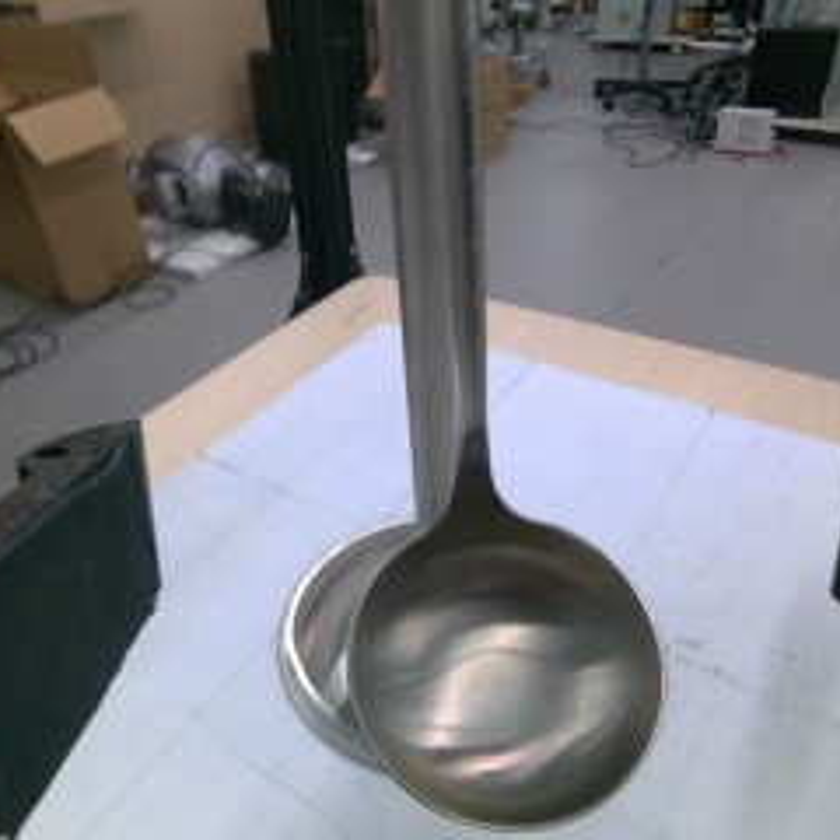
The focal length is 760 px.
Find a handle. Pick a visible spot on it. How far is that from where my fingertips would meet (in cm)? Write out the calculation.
Where the fingertips would meet: at (485, 470), depth ≈ 11.4 cm
Handle: at (428, 306), depth ≈ 24.9 cm
Forward = object depth - fingertip depth = 24.9 - 11.4 = 13.5 cm
Right of the fingertips ≈ -0.7 cm
Down from the fingertips ≈ -4.5 cm
Total distance = sqrt(forward^2 + right^2 + down^2) = sqrt(13.5^2 + (-0.7)^2 + (-4.5)^2) = 14.2 cm
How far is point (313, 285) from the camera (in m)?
1.466
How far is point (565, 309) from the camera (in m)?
1.995
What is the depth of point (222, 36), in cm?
288.6
